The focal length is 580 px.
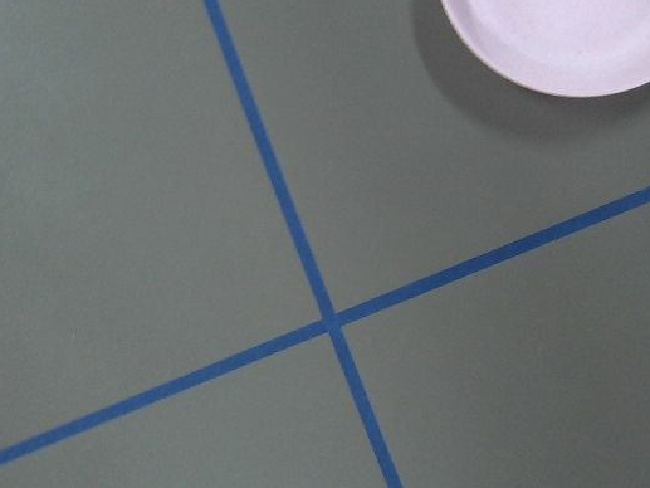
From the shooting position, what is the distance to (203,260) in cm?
43.3

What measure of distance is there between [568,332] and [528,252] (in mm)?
63

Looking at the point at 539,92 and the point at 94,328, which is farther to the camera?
the point at 94,328

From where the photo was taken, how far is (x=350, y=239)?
42.3 cm

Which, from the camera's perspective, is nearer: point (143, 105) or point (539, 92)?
point (539, 92)

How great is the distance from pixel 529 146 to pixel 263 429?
281 mm

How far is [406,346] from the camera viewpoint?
420mm

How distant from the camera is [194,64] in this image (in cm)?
43.2

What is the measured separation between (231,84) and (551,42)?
0.230 metres

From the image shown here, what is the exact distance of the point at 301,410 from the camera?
0.428m

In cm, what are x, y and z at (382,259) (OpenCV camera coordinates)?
(4.2, 1.1, 42.1)

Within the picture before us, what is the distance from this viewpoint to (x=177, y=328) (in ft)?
1.430

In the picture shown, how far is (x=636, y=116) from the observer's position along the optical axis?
0.403m

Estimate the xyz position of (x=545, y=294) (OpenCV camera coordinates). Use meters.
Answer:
(0.156, 0.036, 0.411)

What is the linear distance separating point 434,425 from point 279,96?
26.3cm

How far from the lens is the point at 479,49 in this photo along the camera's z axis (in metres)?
0.387

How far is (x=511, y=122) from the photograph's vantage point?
41.1 centimetres

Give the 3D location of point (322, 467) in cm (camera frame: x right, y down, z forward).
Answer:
(-0.2, 16.2, 42.7)

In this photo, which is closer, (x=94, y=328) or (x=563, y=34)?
(x=563, y=34)

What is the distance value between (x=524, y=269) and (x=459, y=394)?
100 millimetres

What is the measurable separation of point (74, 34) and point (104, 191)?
4.77 inches
